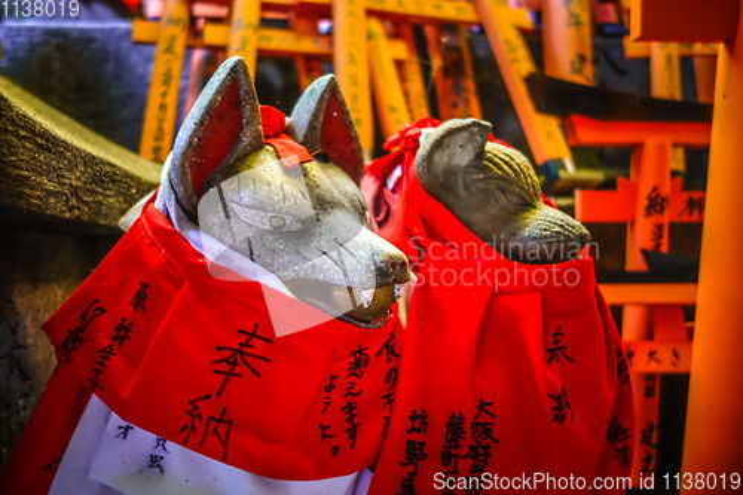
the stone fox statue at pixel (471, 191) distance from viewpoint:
62 cm
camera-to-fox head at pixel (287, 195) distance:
50 cm
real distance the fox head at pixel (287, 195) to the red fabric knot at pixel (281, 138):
8 cm
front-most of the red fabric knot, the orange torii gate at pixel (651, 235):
the red fabric knot
